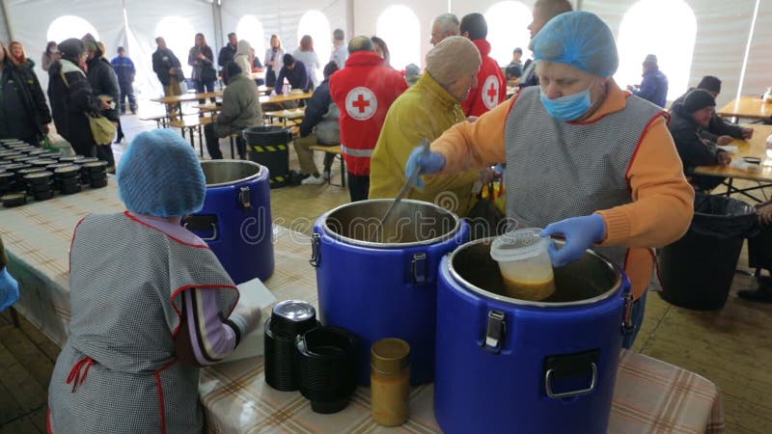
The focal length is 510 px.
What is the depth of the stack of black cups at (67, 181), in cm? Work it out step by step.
Opposite edges: (67, 164), (67, 194)
Actual span ≈ 15.8 cm
Span in pixels = 194 - 164 = 30 px
Depth = focal length × actual span / span in pixels = 510 × 15.8 / 30 = 268.6 cm
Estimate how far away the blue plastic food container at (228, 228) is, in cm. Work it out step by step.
Opposite edges: (236, 159), (236, 284)
Actual span ≈ 39.2 cm
Span in pixels = 284 - 159 = 125 px
Depth = focal length × actual span / span in pixels = 510 × 39.2 / 125 = 159.9 cm
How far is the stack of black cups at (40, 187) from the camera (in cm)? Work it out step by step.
Opposite edges: (24, 181), (53, 181)
Actual span ≈ 14.9 cm
Span in pixels = 53 - 24 = 29 px
Depth = focal length × actual span / span in pixels = 510 × 14.9 / 29 = 262.0 cm
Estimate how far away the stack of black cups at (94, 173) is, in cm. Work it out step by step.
Opposite edges: (94, 160), (94, 188)
Actual span ≈ 15.2 cm
Span in pixels = 188 - 160 = 28 px
Depth = focal length × actual span / span in pixels = 510 × 15.2 / 28 = 276.9 cm
